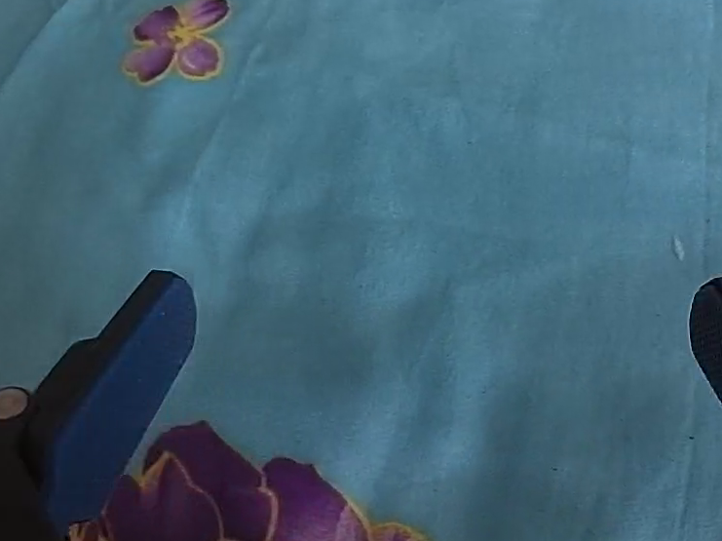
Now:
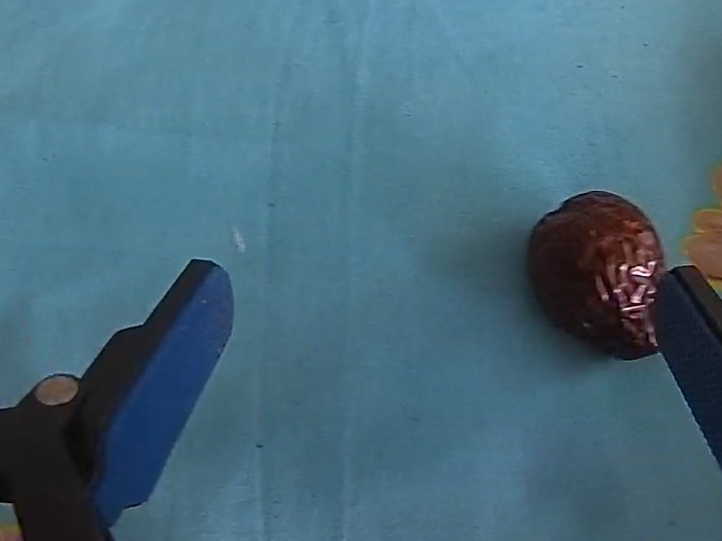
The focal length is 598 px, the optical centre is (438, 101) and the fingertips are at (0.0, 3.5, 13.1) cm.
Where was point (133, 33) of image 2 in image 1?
[553, 32]
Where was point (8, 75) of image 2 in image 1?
[410, 46]
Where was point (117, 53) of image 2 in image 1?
[539, 48]
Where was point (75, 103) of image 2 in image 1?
[500, 90]
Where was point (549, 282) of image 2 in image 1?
out of view
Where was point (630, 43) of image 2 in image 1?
out of view
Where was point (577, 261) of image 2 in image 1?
out of view
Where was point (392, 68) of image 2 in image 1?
out of view
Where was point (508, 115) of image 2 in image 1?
out of view
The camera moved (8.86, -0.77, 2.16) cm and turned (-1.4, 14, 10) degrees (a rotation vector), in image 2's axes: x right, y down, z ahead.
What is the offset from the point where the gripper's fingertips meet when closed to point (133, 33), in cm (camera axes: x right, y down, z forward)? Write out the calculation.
Same point in image 1: (553, 32)
Lens distortion: too large to triangulate
Estimated depth ≈ 18.3 cm
Right of the camera ≈ -10.3 cm
Down from the camera ≈ -2.3 cm
From the fingertips = (right, down, depth) - fingertips = (-10.3, -2.3, 18.3) - (0.0, 3.5, 13.1) = (-10.3, -5.8, 5.2) cm
Would the fingertips close on that exact spot? no
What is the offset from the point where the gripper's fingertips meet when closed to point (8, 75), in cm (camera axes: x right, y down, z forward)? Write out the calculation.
Same point in image 1: (410, 46)
Lens distortion: too large to triangulate
Estimated depth ≈ 16.8 cm
Right of the camera ≈ -14.9 cm
Down from the camera ≈ -0.9 cm
From the fingertips = (right, down, depth) - fingertips = (-14.9, -0.9, 16.8) - (0.0, 3.5, 13.1) = (-14.9, -4.4, 3.7) cm
Would the fingertips close on that exact spot? no
